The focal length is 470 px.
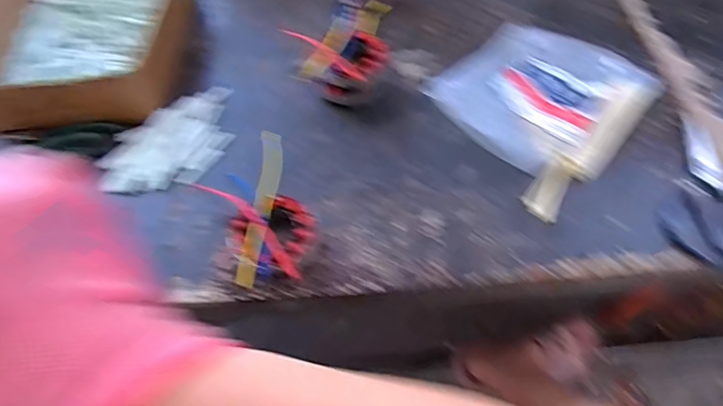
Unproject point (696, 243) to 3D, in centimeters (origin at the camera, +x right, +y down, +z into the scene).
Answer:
(34.5, 4.2, 48.8)

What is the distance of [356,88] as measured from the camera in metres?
0.607

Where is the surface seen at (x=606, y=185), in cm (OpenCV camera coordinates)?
(27.5, -2.0, 53.2)

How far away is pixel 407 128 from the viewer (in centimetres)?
60.8

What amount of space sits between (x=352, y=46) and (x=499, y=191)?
0.263 meters

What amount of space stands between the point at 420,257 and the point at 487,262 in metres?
0.070

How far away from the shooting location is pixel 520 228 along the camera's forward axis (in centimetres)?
52.3

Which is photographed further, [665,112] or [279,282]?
[665,112]

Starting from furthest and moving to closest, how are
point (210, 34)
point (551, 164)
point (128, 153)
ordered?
point (210, 34), point (128, 153), point (551, 164)

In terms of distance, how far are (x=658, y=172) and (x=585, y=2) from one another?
15.24 inches

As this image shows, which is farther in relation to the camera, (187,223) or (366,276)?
(187,223)

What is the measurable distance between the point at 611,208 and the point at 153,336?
1.670ft

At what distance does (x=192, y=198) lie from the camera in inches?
22.84

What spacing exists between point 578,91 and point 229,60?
0.488m

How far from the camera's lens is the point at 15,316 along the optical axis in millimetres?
141

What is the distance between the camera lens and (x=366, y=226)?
534 millimetres

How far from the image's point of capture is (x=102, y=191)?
0.575m

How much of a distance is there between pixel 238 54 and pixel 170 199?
257 millimetres

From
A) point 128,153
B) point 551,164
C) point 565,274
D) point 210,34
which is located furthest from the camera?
point 210,34

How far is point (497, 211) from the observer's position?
1.750 ft

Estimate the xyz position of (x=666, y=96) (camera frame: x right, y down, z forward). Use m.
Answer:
(0.386, -0.136, 0.601)

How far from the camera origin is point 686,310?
100.6 centimetres

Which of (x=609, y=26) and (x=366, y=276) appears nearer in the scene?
(x=366, y=276)
